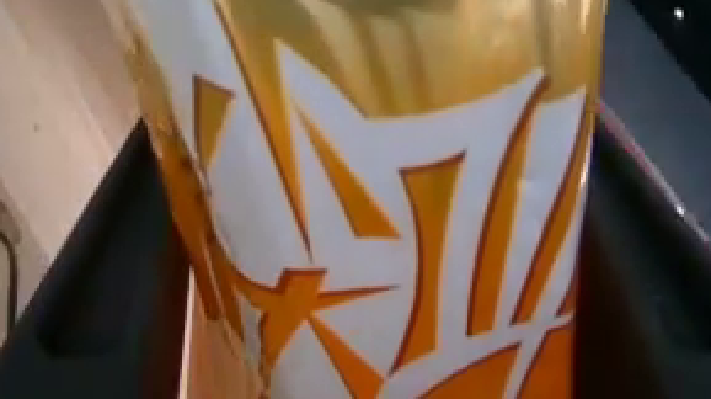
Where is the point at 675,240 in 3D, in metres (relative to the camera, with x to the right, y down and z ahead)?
(0.036, 0.004, 0.093)

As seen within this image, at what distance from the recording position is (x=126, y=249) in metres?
0.09

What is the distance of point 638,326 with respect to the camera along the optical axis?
8.4cm

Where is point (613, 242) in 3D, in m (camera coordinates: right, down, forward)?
(0.029, 0.005, 0.094)

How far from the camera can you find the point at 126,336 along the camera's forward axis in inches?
3.13

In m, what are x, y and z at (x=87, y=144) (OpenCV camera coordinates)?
(-0.195, -0.040, 0.572)

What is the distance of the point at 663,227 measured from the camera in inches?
3.74

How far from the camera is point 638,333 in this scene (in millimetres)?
84

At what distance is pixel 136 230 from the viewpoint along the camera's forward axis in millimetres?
93

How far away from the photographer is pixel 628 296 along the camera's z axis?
8.7 cm

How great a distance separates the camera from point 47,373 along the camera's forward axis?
2.94 inches

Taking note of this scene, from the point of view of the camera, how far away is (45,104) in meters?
0.57

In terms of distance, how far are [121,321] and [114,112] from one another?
511mm
